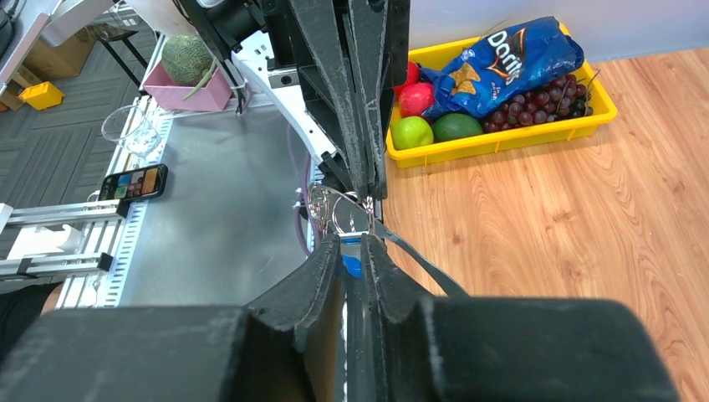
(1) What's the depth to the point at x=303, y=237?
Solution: Approx. 0.62 m
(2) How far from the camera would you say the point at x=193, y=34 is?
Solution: Approx. 0.77 m
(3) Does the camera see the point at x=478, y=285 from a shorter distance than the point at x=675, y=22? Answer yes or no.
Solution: Yes
